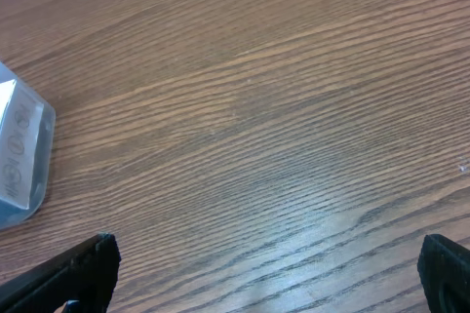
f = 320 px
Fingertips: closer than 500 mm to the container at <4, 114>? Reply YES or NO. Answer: YES
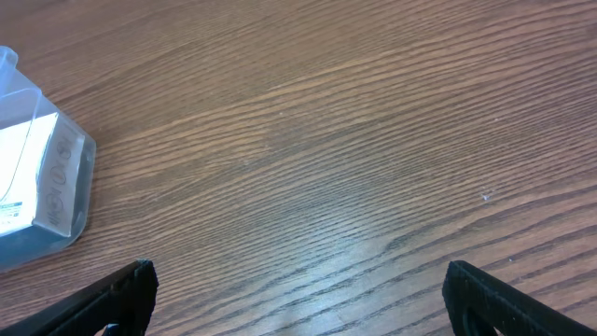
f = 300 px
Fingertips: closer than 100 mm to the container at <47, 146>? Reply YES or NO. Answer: NO
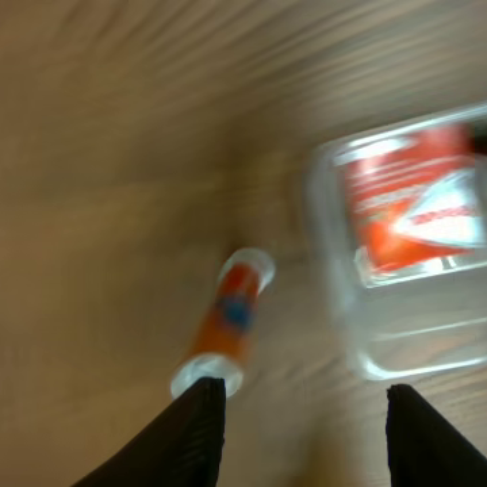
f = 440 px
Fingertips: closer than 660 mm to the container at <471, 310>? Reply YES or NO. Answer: YES
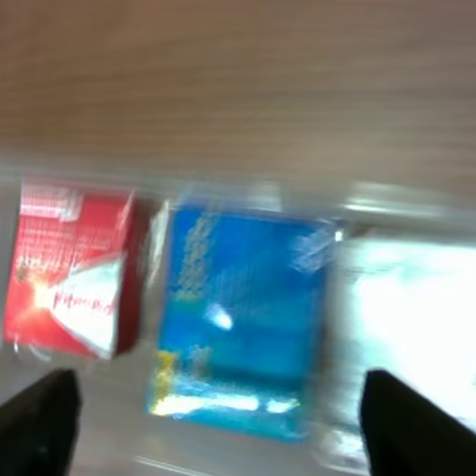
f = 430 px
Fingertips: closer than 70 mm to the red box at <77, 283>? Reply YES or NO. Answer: NO
